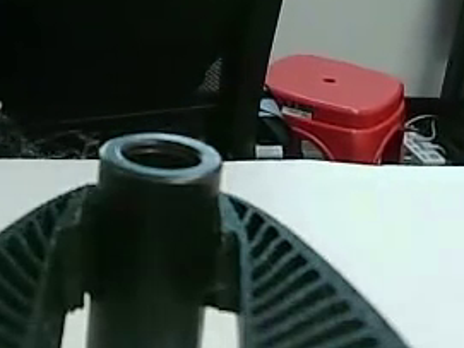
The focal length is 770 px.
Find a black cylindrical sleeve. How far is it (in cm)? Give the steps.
Location: (156, 264)
Opposite edges: (87, 260), (215, 264)
Span in pixels = √((215 - 87)² + (264 - 260)²) = 128 px
Physical span ≈ 2.2 cm
Depth = focal length · physical span / span in pixels = 770 · 2.2 / 128 = 13.2 cm
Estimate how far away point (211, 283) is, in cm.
13.2
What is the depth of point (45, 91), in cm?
78.2
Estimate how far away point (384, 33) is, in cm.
266.5
